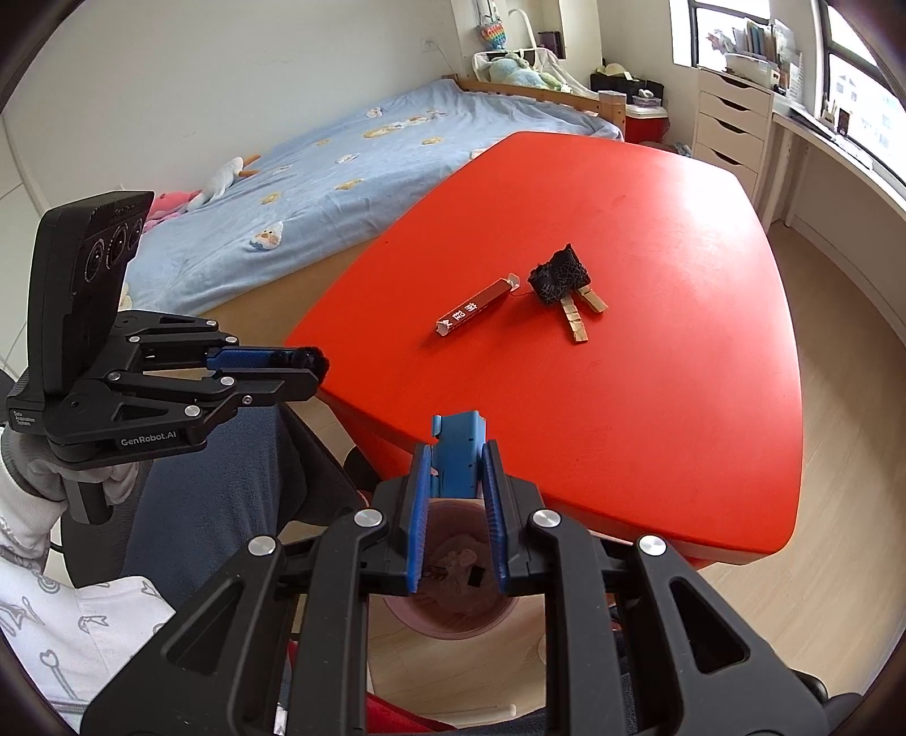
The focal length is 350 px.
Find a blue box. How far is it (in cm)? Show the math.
Position in the image: (457, 455)
Endpoints: (456, 499), (459, 413)
Size in pixels = sqrt((459 - 456)^2 + (499 - 413)^2) = 86 px
Physical size: about 3.1 cm
Distance from the camera = focal length * physical size / size in pixels = 350 * 3.1 / 86 = 12.6 cm
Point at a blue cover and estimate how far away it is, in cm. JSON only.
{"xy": [350, 152], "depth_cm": 100.2}
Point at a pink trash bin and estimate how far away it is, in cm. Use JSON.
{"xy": [453, 601], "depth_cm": 53.6}
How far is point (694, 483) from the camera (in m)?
0.192
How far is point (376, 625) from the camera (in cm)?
54.2
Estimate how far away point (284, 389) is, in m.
0.161
